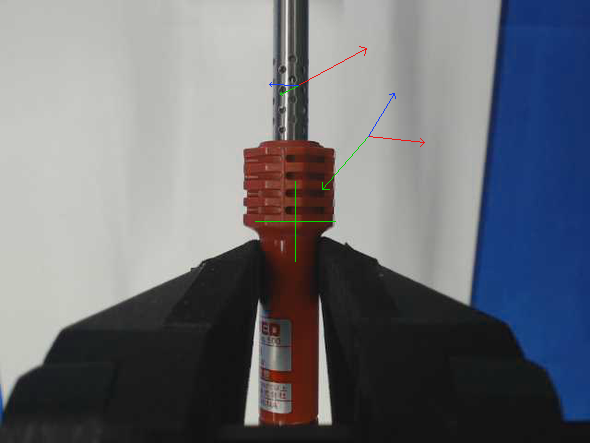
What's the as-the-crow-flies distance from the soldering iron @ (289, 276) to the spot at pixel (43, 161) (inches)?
It's about 6 inches.
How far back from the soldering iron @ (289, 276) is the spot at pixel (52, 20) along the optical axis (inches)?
About 3 inches further away.
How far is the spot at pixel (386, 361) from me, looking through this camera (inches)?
3 inches or so.
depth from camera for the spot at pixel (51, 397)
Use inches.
3 inches.
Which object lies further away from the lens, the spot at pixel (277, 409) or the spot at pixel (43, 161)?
The spot at pixel (43, 161) is the farther one.
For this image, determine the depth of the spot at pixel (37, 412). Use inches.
3 inches, roughly.
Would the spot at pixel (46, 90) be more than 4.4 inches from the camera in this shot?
yes
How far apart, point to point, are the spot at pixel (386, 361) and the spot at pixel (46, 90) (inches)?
Best guess: 8 inches.
